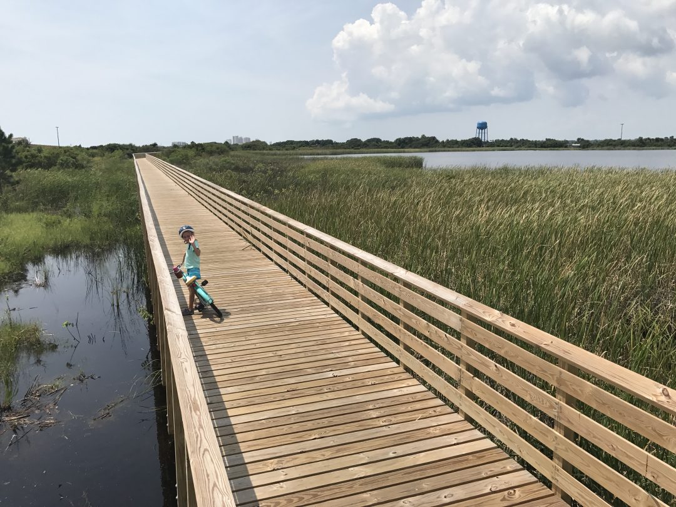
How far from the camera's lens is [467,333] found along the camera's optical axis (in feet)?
13.0

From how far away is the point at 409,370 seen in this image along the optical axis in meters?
5.01

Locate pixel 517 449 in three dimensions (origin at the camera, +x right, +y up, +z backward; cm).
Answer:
(128, -139, -345)

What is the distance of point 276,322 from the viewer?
6.48 metres

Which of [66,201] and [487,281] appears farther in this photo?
[66,201]

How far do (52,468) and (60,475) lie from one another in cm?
16

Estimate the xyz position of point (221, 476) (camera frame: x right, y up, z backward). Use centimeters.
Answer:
(-53, -101, -220)

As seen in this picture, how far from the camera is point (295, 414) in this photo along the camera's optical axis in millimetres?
4117

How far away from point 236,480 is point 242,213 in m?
9.88

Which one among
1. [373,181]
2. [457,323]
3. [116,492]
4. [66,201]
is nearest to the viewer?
[457,323]

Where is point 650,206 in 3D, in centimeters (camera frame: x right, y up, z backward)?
(653, 99, -1013)

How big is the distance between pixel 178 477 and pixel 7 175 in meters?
28.5

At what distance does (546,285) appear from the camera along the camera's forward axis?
19.7 ft

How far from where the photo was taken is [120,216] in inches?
826

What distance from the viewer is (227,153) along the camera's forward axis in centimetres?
6456

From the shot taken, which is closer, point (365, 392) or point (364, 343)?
point (365, 392)

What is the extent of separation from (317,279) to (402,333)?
2.78 m

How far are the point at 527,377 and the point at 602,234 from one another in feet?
16.0

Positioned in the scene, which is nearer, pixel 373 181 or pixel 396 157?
pixel 373 181

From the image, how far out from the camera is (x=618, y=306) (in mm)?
5805

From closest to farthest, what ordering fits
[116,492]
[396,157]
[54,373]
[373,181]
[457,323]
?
1. [457,323]
2. [116,492]
3. [54,373]
4. [373,181]
5. [396,157]

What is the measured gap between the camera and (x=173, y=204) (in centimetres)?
1844

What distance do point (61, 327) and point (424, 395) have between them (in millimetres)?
8537
